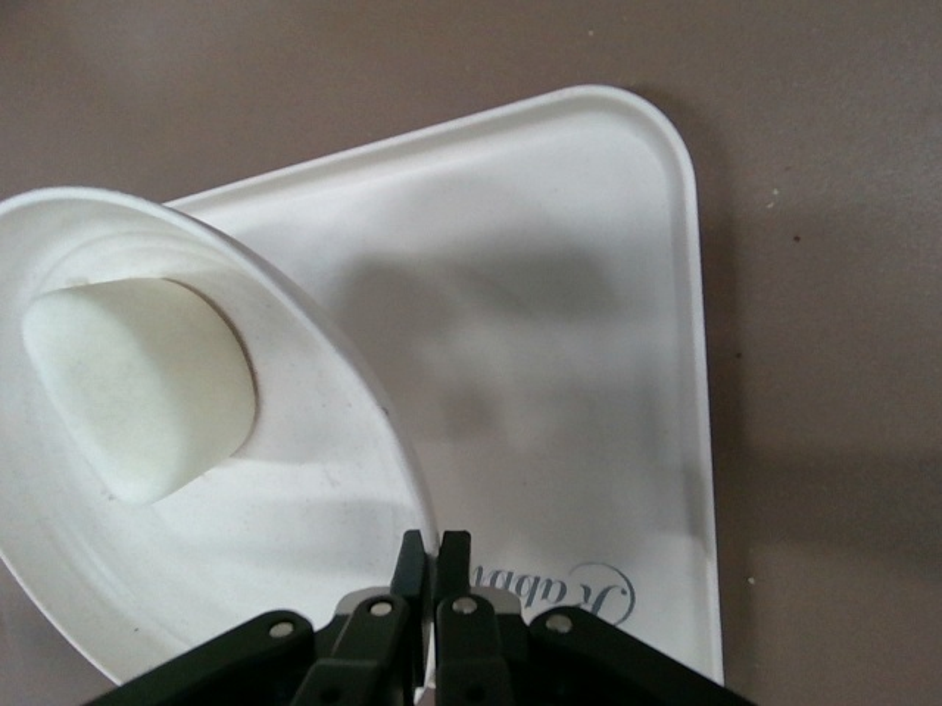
(1) Estimate the bun at [142, 383]'s real width, not how big it looks in the image. Use centimeters.
Solution: 5.2
(2) Next, the distance between the bun at [142, 383] and the tray at [589, 339]. Use centimeters.
Solution: 13.3
